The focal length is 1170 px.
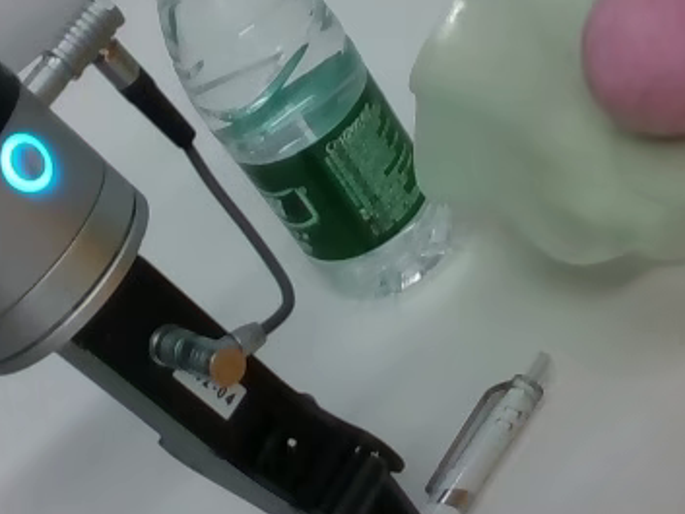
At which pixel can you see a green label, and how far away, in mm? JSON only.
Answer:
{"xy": [344, 181], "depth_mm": 416}

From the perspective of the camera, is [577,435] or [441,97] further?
[441,97]

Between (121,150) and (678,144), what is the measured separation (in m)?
0.337

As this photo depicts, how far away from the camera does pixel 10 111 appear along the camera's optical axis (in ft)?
0.812

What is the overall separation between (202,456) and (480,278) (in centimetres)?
17.2

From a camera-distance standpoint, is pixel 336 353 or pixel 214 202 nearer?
pixel 336 353

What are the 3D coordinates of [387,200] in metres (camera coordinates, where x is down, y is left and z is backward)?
(-0.021, -0.016, -0.427)

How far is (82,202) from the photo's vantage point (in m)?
0.259

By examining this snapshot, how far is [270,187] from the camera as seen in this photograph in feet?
1.384

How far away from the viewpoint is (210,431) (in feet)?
0.952

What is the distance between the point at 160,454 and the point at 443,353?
122 millimetres

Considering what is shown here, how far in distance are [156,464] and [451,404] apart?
0.126 m

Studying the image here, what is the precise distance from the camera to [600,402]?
37.8 centimetres

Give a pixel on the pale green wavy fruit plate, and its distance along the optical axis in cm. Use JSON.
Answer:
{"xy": [546, 130], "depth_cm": 46.0}

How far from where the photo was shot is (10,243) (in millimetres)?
247

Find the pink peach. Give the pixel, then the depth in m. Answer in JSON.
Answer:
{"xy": [676, 45], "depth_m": 0.400}

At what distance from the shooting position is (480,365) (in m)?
0.413

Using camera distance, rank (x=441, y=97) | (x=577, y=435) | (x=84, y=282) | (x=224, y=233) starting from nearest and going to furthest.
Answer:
1. (x=84, y=282)
2. (x=577, y=435)
3. (x=441, y=97)
4. (x=224, y=233)

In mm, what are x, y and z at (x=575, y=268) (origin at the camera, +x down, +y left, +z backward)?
(4, -84, -424)

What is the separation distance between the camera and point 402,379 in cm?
42.7
